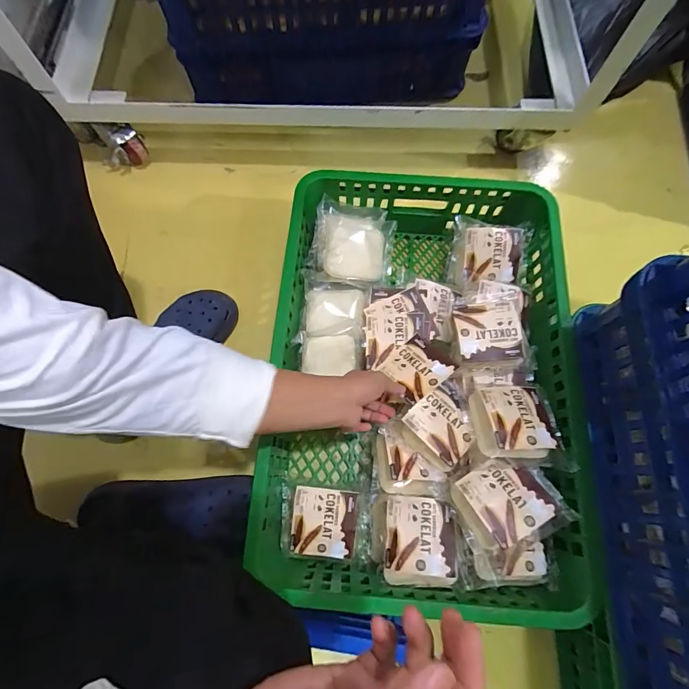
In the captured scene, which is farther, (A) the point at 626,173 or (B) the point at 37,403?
(A) the point at 626,173

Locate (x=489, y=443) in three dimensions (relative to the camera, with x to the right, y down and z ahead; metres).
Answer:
(0.191, 0.131, 0.507)

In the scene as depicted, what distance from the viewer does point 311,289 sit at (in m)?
0.65

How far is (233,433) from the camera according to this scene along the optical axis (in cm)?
35.4

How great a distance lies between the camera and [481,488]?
47.9 cm

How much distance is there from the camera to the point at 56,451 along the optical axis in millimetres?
594

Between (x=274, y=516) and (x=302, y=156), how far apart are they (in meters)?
0.73

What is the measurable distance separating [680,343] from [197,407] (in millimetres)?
473

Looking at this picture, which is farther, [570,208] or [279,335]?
[570,208]

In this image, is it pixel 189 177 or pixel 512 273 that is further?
pixel 189 177

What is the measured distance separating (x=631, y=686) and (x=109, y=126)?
43.89 inches

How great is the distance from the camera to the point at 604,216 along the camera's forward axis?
30.31 inches

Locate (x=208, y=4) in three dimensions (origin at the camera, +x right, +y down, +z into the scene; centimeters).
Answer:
(-23.2, -58.2, 65.6)

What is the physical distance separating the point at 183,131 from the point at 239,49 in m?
0.20

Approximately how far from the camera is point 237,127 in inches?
32.22

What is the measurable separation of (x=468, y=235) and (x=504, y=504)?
41.5 centimetres

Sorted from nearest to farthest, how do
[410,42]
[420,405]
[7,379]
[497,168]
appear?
1. [7,379]
2. [420,405]
3. [410,42]
4. [497,168]

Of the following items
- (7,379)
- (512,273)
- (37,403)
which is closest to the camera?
(7,379)

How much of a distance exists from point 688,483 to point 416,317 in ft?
1.18

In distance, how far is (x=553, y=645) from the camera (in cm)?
55.5

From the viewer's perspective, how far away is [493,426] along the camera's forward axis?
0.48 meters

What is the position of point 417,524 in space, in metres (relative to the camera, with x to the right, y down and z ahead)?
(0.096, 0.237, 0.502)

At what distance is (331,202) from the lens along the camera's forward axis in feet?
2.17
